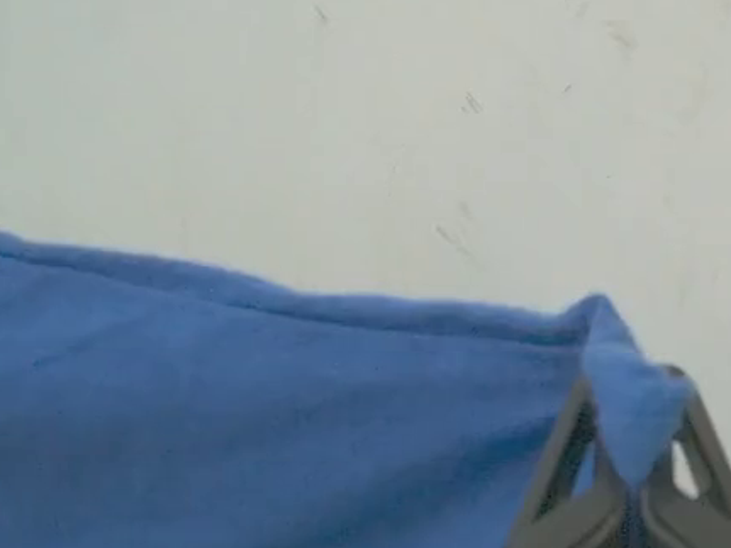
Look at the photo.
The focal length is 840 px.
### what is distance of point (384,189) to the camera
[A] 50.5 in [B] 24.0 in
B

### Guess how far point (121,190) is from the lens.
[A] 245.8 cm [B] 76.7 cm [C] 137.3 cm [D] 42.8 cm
B

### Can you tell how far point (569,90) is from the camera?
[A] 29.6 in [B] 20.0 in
B

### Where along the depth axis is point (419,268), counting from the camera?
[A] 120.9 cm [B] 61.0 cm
B

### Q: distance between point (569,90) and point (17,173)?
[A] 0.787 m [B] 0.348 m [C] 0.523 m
C

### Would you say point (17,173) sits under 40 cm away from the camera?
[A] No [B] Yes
A

